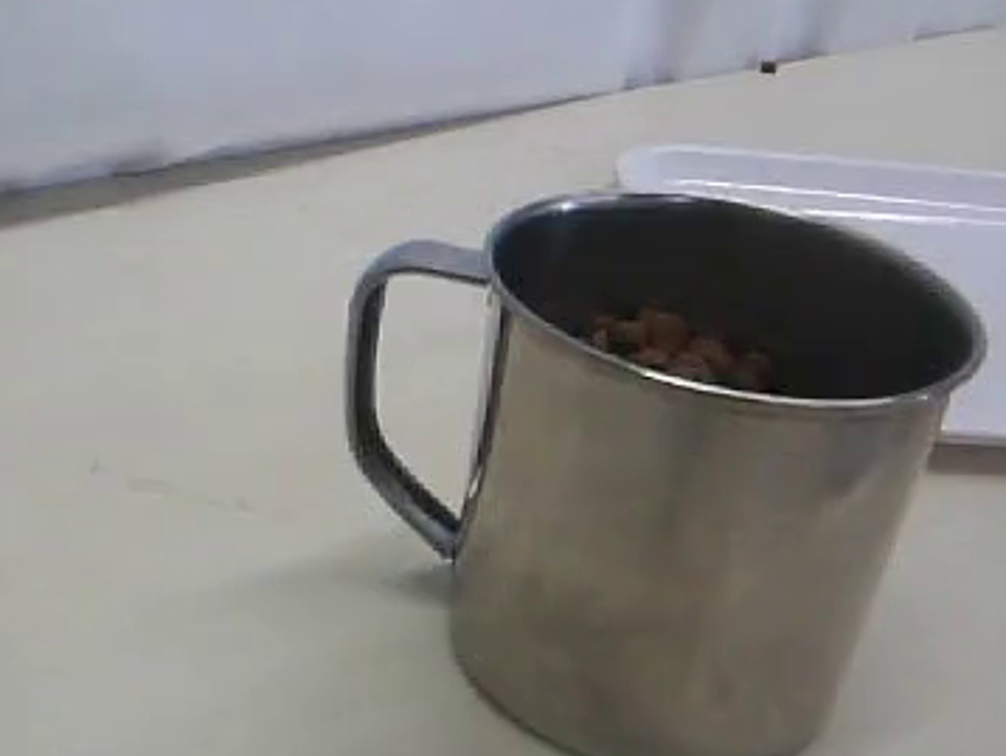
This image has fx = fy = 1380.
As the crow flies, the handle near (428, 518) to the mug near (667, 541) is 6.4 centimeters.
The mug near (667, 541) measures 10.2 centimeters across.
